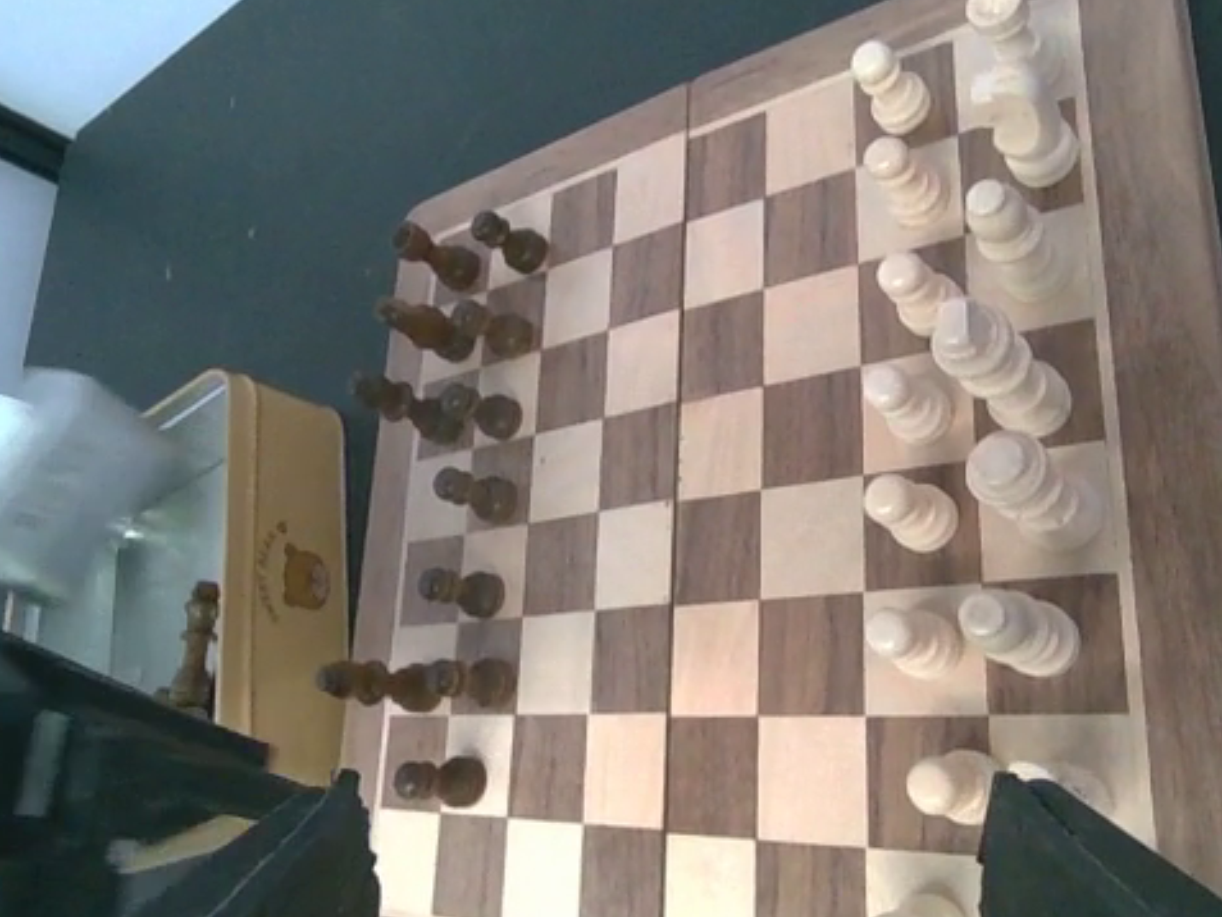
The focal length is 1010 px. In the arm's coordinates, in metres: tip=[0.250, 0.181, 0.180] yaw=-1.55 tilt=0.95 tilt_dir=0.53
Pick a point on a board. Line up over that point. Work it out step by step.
Board: pixel (677, 856)
Spot straight below the gripper: (1073, 834)
Gap right in the image ≈ -0.101 m
Gap up in the image ≈ -0.005 m
Image right, in the arm's axes = (cos(yaw), sin(yaw)) = (cos(-1.55), sin(-1.55)) = (0.021, -1.000)
Image up, in the arm's axes = (-sin(yaw), cos(yaw)) = (1.000, 0.021)
Move = gap right * image right + gap up * image up = -0.101 * (0.021, -1.000) + (-0.005) * (1.000, 0.021) = (-0.007, 0.101) m
Goal = tip + move = (0.250, 0.181) + (-0.007, 0.101) = (0.243, 0.282) m
Distance to move = sqrt((-0.007)^2 + 0.101^2) = 0.101 m
Already lined up (within 0.02 m)? 0.101 >= 0.02, so no
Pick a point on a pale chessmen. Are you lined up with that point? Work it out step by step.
Pale chessmen: pixel (979, 352)
Spot straight below the gripper: (1073, 834)
Gap right in the image ≈ 0.006 m, ignoring height (the point only appears left of the landing spot because of the viewpoint)
Gap up in the image ≈ 0.091 m
Image right, in the arm's axes = (cos(yaw), sin(yaw)) = (cos(-1.55), sin(-1.55)) = (0.021, -1.000)
Image up, in the arm's axes = (-sin(yaw), cos(yaw)) = (1.000, 0.021)
Move = gap right * image right + gap up * image up = 0.006 * (0.021, -1.000) + 0.091 * (1.000, 0.021) = (0.091, -0.004) m
Goal = tip + move = (0.250, 0.181) + (0.091, -0.004) = (0.341, 0.177) m
Distance to move = sqrt(0.091^2 + (-0.004)^2) = 0.091 m
Lined up (within 0.02 m)? 0.091 >= 0.02, so no
